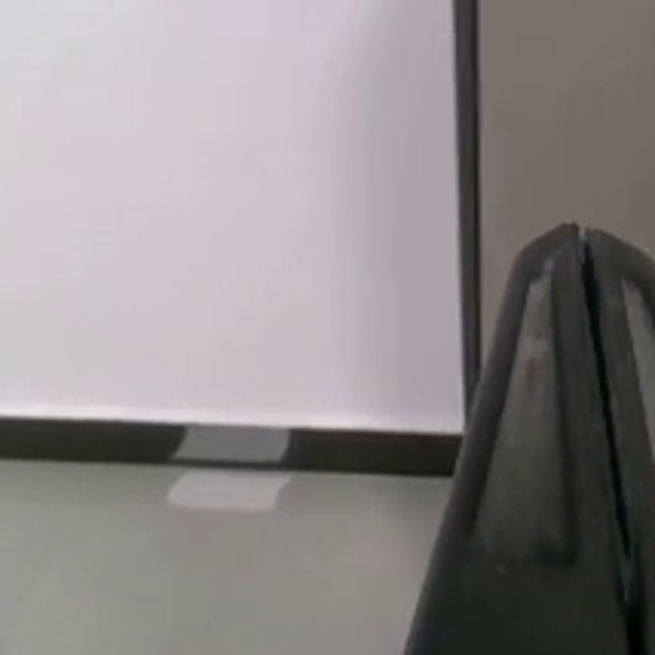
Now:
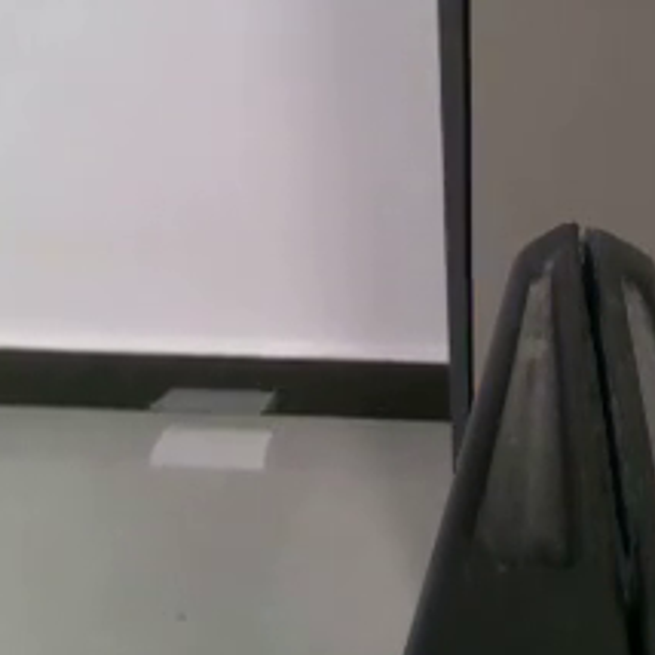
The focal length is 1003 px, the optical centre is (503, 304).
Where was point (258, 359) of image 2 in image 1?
[300, 427]
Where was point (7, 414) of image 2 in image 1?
[99, 469]
